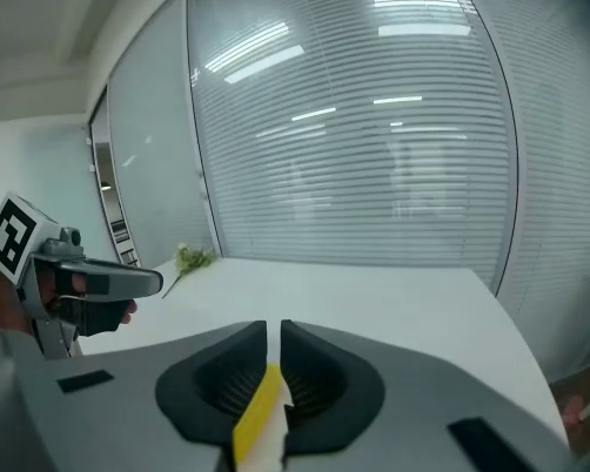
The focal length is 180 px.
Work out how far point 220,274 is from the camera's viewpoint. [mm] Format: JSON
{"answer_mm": 596}
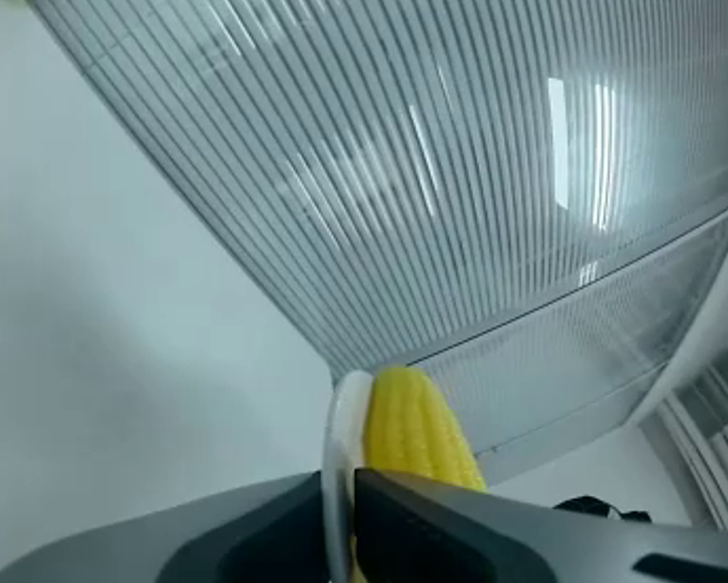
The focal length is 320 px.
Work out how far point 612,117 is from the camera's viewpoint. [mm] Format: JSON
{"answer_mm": 522}
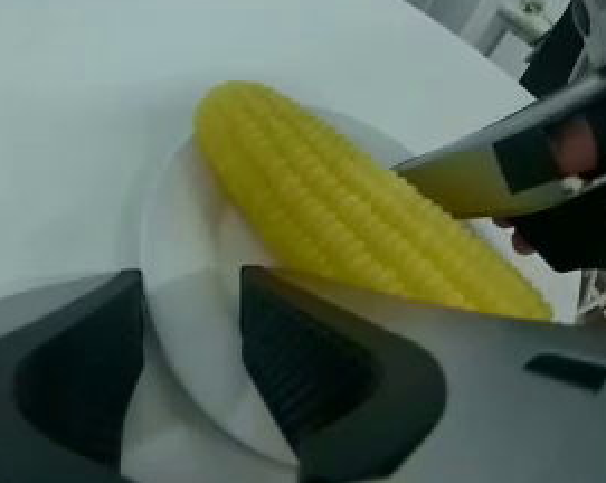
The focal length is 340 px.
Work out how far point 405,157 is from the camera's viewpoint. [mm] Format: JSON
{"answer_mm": 182}
